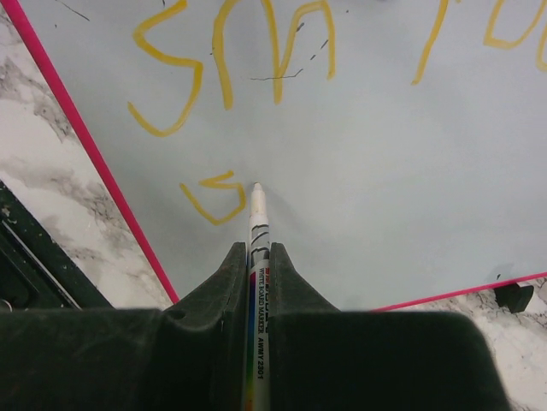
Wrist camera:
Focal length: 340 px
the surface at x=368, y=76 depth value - 16.2 cm.
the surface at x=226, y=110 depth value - 16.0 cm.
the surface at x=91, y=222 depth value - 33.5 cm.
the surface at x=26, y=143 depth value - 34.7 cm.
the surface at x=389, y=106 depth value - 17.4 cm.
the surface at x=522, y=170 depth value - 22.0 cm.
